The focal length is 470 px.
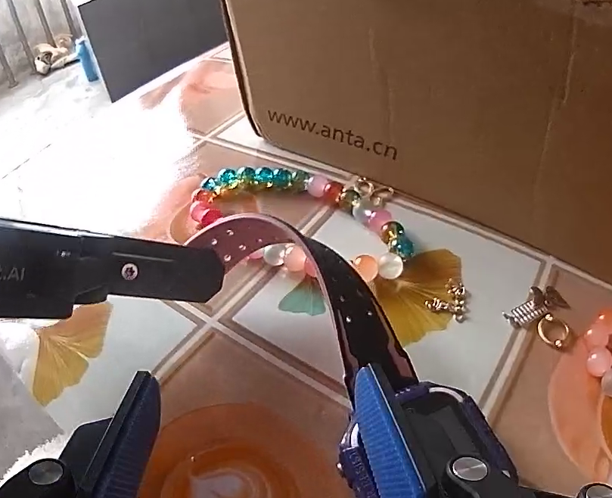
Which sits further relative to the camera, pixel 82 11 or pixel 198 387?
pixel 82 11

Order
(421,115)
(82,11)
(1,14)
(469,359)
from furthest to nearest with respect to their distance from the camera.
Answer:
(1,14) > (82,11) > (421,115) > (469,359)

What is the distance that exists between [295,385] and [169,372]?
0.148ft

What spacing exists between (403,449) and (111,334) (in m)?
0.13

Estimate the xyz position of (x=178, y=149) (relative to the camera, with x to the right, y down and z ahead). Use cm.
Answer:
(-7.4, -5.9, 26.3)

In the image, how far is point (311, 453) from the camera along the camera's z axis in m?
0.13

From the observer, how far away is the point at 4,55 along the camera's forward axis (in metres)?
1.84

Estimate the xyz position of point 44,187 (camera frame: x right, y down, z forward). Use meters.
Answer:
(-0.160, -0.040, 0.253)

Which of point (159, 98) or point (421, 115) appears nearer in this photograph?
point (421, 115)

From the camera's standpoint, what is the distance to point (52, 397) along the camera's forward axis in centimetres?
15.1

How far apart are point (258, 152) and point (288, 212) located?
56 millimetres

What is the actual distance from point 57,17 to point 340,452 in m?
2.61

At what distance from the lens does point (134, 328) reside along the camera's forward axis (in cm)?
17.0

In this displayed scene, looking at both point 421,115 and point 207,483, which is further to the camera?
point 421,115

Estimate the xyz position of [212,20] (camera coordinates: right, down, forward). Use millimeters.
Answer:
(-307, -794, 1447)

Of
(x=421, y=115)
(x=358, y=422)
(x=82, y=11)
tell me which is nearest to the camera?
(x=358, y=422)

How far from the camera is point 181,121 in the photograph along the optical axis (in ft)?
0.95

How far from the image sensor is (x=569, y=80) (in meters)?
0.13

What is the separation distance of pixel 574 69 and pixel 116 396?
0.19 m

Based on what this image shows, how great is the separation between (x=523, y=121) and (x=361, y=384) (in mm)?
108

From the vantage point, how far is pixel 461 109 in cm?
16.4

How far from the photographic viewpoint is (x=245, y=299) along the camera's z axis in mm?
177

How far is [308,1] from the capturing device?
6.82 inches
